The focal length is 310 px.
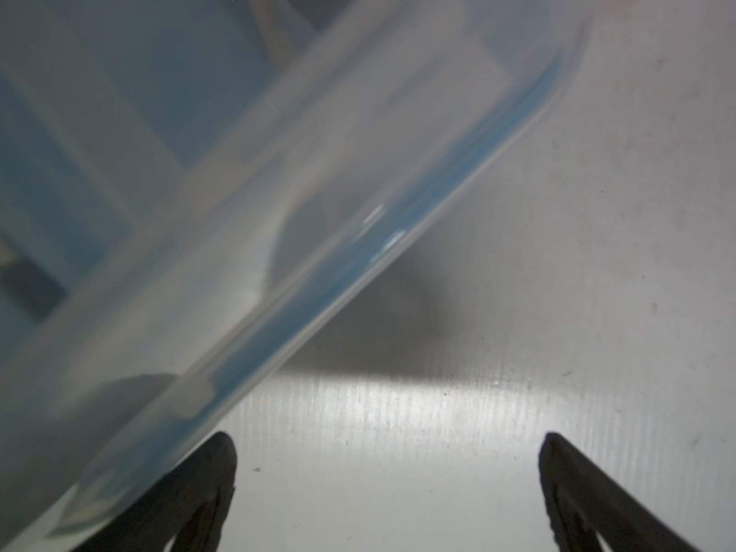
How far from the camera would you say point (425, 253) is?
0.448 ft

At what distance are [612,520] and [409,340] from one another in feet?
0.286

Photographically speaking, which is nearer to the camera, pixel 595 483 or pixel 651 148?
pixel 595 483

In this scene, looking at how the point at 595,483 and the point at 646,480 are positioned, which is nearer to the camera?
the point at 595,483

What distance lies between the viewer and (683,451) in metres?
0.138

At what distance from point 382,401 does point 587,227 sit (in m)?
0.118

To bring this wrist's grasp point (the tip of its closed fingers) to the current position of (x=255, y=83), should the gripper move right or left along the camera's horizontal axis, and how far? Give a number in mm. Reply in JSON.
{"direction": "left", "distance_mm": 52}

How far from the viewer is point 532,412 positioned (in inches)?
5.54

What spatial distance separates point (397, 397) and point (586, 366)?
3.50 inches

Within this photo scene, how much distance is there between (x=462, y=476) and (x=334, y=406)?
0.227 ft

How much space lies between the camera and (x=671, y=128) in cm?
12.4

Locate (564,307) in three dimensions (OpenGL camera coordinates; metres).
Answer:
(0.089, -0.013, -0.135)

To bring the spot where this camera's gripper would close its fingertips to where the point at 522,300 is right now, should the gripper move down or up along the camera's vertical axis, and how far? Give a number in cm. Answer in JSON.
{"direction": "up", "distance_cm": 3.9}

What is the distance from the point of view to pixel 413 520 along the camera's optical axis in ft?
0.487

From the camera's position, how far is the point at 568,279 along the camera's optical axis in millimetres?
133

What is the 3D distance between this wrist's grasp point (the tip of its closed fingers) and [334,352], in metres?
0.055

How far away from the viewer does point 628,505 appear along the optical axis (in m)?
0.063

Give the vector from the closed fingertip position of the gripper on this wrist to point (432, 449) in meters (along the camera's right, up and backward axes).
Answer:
(0.024, -0.027, -0.049)

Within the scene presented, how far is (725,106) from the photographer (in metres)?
0.122

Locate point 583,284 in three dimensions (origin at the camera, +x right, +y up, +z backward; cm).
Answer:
(9.8, -0.4, -13.3)

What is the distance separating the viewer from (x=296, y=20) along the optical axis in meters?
0.127

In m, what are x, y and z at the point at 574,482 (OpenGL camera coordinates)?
(0.052, -0.048, -0.074)

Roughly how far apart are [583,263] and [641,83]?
75 mm

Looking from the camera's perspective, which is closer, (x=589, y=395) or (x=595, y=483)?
(x=595, y=483)

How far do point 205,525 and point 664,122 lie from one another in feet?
0.703
